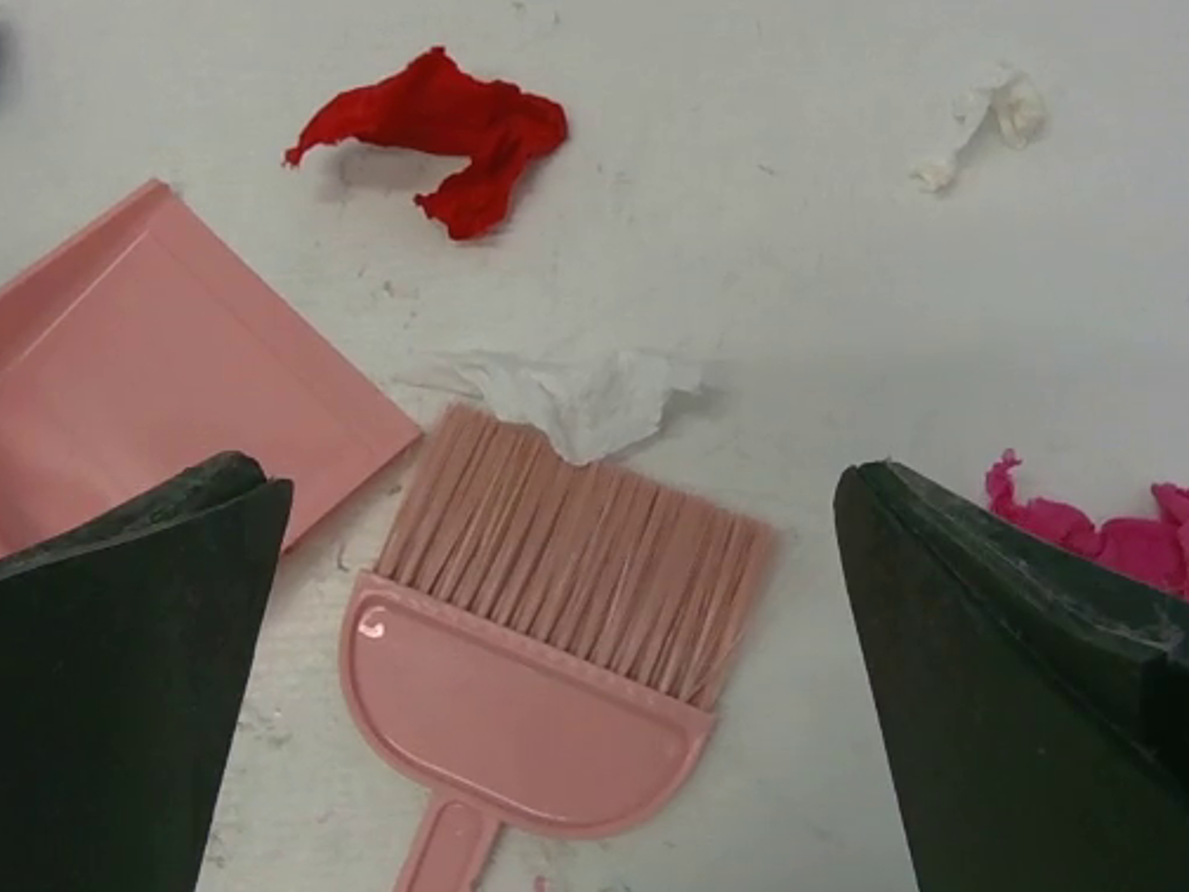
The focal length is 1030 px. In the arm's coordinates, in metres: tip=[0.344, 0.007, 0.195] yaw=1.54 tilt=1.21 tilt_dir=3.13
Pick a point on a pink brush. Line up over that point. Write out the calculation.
Pink brush: at (557, 591)
Where the gripper would land: (595, 608)
Error right in the picture ≈ -0.011 m
Error up in the picture ≈ 0.006 m
Picture right, in the arm's axes = (cos(yaw), sin(yaw)) = (cos(1.54), sin(1.54)) = (0.031, 1.000)
Picture up, in the arm's axes = (-sin(yaw), cos(yaw)) = (-1.000, 0.031)
Move = error right × picture right + error up × picture up = -0.011 × (0.031, 1.000) + 0.006 × (-1.000, 0.031) = (-0.006, -0.011) m
Goal = tip + move = (0.344, 0.007) + (-0.006, -0.011) = (0.338, -0.004) m
Distance to move = √((-0.006)² + (-0.011)²) = 0.013 m
Lined up before the move (within 0.02 m)? 0.013 < 0.02, so yes
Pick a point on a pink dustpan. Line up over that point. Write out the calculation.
Pink dustpan: at (135, 364)
Where the gripper would land: (595, 608)
Error right in the picture ≈ -0.163 m
Error up in the picture ≈ 0.085 m
Picture right, in the arm's axes = (cos(yaw), sin(yaw)) = (cos(1.54), sin(1.54)) = (0.031, 1.000)
Picture up, in the arm's axes = (-sin(yaw), cos(yaw)) = (-1.000, 0.031)
Move = error right × picture right + error up × picture up = -0.163 × (0.031, 1.000) + 0.085 × (-1.000, 0.031) = (-0.090, -0.160) m
Goal = tip + move = (0.344, 0.007) + (-0.090, -0.160) = (0.254, -0.153) m
Distance to move = √((-0.090)² + (-0.160)²) = 0.184 m
Lined up before the move (within 0.02 m)? 0.184 ≥ 0.02, so no
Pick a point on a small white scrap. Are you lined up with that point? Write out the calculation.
Small white scrap: at (1003, 100)
Where the gripper would land: (595, 608)
Error right in the picture ≈ 0.150 m
Error up in the picture ≈ 0.177 m
Picture right, in the arm's axes = (cos(yaw), sin(yaw)) = (cos(1.54), sin(1.54)) = (0.031, 1.000)
Picture up, in the arm's axes = (-sin(yaw), cos(yaw)) = (-1.000, 0.031)
Move = error right × picture right + error up × picture up = 0.150 × (0.031, 1.000) + 0.177 × (-1.000, 0.031) = (-0.172, 0.155) m
Goal = tip + move = (0.344, 0.007) + (-0.172, 0.155) = (0.172, 0.162) m
Distance to move = √((-0.172)² + 0.155²) = 0.232 m
Lined up (within 0.02 m)? 0.232 ≥ 0.02, so no
